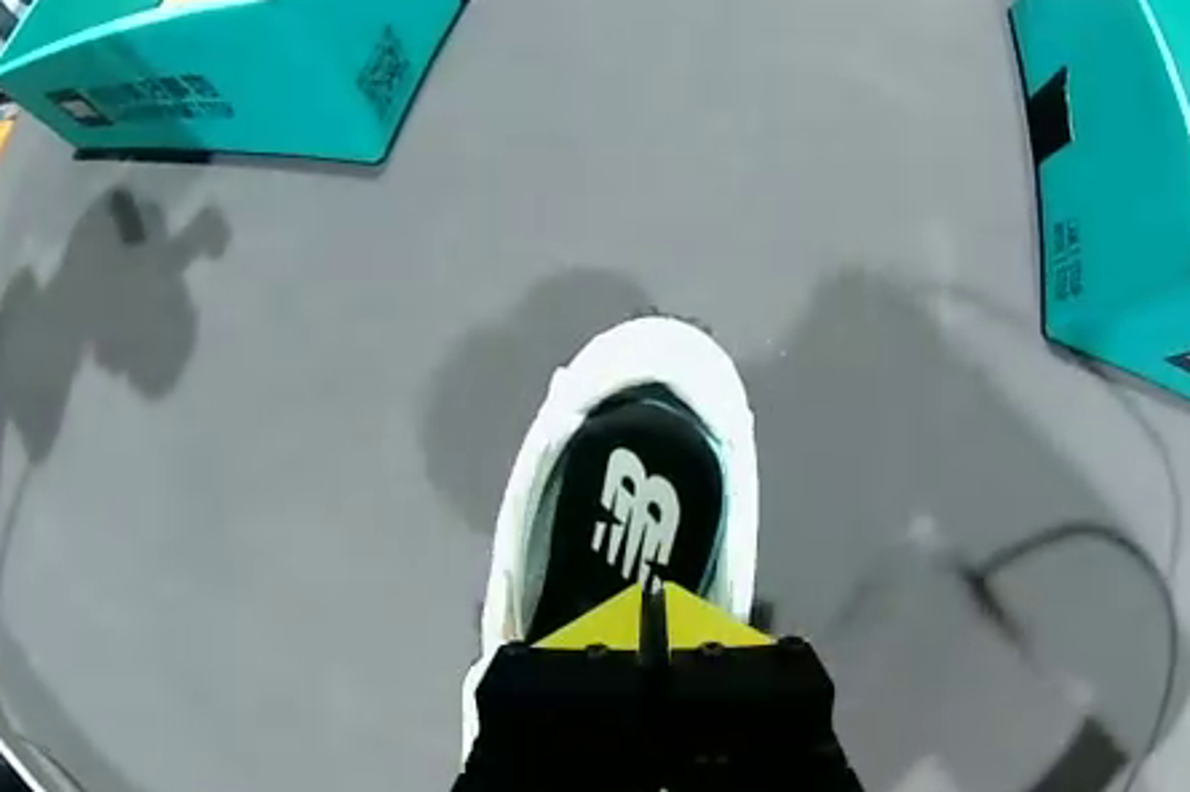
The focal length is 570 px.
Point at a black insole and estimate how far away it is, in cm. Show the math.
Position in the image: (637, 509)
Edge pixels: (555, 508), (720, 526)
Size in pixels = √((720 − 555)² + (526 − 508)²) = 166 px
Physical size ≈ 5.5 cm
Depth = focal length × physical size / size in pixels = 570 × 5.5 / 166 = 18.9 cm
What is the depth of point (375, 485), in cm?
25.3
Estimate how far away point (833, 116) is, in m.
0.296
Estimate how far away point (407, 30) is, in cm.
24.5
